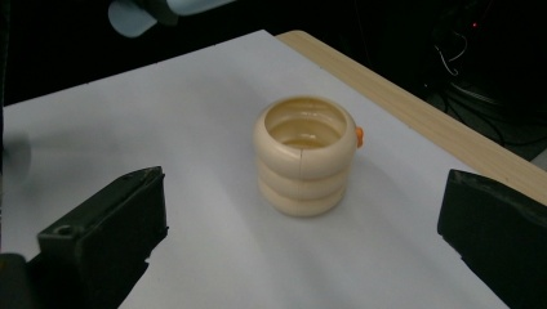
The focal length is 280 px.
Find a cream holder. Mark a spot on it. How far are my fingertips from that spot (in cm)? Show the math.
Where the fingertips would meet: at (295, 170), depth ≈ 11.2 cm
Cream holder: at (308, 137), depth ≈ 32.2 cm
Ahead = object depth − fingertip depth = 32.2 − 11.2 = 21.0 cm
Right of the fingertips ≈ 3.2 cm
Down from the fingertips ≈ -2.6 cm
Straight-line distance = √(ahead² + right² + down²) = √(21.0² + 3.2² + (-2.6)²) = 21.4 cm
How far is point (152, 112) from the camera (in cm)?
44.5
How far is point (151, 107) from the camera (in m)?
0.454
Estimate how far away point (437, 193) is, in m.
0.322
